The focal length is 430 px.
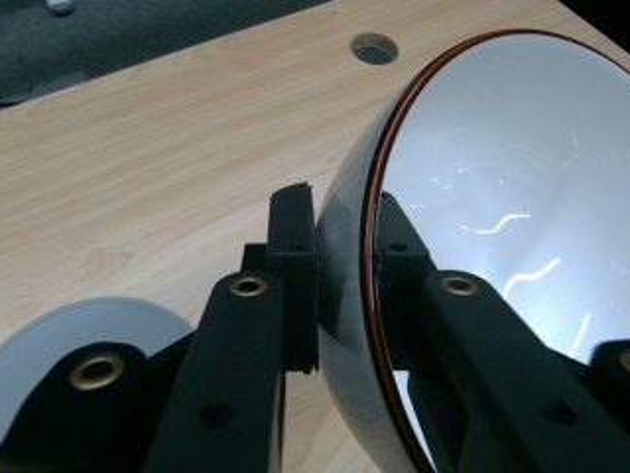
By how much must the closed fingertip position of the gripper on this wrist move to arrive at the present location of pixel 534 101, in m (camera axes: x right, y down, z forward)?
(0.076, -0.043, 0.044)

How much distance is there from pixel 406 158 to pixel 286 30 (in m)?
0.34

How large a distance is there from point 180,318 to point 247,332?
0.776ft

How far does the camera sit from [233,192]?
339 millimetres

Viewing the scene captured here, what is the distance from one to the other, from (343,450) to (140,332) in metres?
0.15

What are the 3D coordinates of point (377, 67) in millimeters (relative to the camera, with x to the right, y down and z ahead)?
(61, -166, 421)

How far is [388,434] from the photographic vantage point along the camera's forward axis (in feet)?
0.26

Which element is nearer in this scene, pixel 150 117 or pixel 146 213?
pixel 146 213

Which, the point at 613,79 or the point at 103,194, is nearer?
the point at 613,79

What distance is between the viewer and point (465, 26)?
1.525ft

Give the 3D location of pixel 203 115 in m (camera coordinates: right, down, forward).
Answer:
(-0.098, -0.107, 0.374)

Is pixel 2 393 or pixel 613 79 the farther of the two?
pixel 2 393

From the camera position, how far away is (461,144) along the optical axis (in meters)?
0.16

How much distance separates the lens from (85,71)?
4.082 feet

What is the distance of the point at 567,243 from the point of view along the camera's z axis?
171 millimetres

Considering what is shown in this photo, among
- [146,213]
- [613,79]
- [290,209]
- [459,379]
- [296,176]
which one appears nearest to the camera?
[459,379]

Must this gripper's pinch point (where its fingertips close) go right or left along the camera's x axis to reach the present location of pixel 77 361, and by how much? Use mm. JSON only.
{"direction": "left", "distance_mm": 37}

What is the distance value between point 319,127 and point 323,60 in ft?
0.29

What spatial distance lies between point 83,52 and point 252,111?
120.2 centimetres

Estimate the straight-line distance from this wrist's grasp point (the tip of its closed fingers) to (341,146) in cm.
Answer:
27.3

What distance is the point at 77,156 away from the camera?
13.44 inches

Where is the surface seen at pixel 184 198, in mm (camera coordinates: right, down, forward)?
(-103, -30, 333)

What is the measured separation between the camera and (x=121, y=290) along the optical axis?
293 mm

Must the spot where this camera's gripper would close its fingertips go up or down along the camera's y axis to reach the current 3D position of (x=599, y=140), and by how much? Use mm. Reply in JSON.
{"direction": "up", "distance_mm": 31}

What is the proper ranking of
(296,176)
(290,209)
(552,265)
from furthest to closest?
(296,176) > (552,265) > (290,209)

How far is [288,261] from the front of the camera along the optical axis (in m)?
0.09
